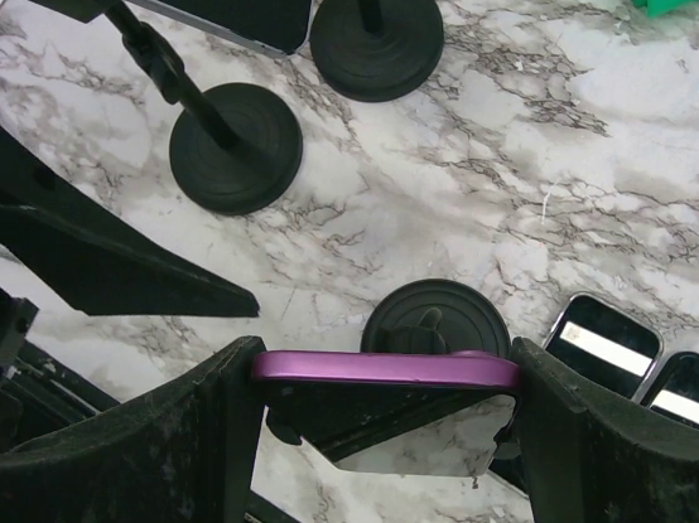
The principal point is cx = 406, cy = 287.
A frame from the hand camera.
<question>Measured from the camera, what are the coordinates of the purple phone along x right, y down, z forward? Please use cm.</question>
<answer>(-0.1, 3.5, 13.5)</answer>
